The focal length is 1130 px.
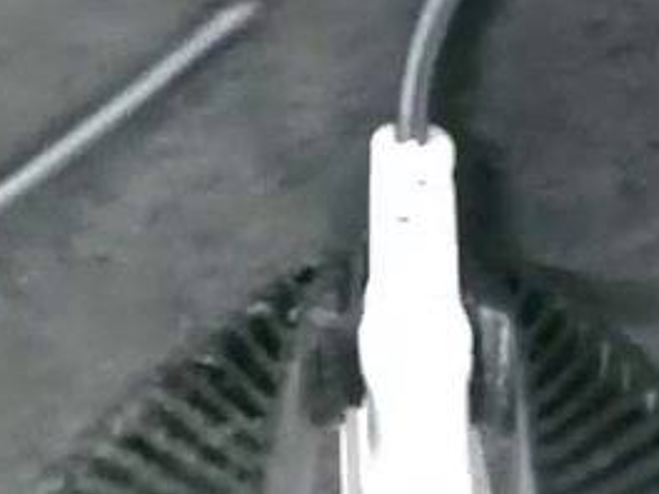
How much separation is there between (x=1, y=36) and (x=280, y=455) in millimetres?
46

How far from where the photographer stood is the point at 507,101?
105 millimetres

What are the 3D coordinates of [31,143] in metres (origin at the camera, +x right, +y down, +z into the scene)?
(-0.029, -0.010, 0.115)

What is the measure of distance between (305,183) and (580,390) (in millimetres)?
33

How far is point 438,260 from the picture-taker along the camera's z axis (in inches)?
4.38

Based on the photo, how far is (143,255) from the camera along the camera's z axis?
0.121 metres

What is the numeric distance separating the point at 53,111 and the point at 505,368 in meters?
0.051

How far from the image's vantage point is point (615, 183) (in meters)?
0.107

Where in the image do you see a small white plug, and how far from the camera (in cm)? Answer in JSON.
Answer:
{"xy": [413, 380], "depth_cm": 11.5}

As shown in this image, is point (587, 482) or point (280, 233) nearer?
point (587, 482)

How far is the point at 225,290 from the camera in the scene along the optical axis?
0.403 ft

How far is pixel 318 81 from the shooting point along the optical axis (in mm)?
106

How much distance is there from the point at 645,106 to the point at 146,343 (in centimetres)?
6.0

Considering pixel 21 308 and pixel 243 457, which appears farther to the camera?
pixel 21 308

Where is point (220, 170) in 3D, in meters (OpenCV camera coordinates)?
(-0.011, -0.008, 0.114)

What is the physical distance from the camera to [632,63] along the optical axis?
10.0 cm

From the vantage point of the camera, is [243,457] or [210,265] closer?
[243,457]

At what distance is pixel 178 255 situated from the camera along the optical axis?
121mm
